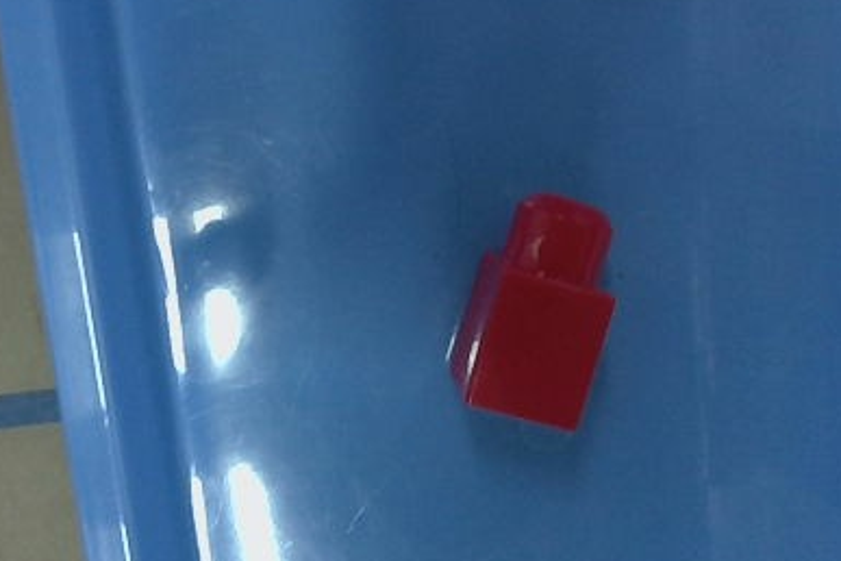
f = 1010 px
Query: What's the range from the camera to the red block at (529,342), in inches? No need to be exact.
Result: I'd estimate 10 inches.
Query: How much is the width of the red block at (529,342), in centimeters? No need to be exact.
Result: Roughly 4 centimeters.
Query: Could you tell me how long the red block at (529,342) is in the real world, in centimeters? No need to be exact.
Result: I'd put the red block at (529,342) at 6 centimeters.
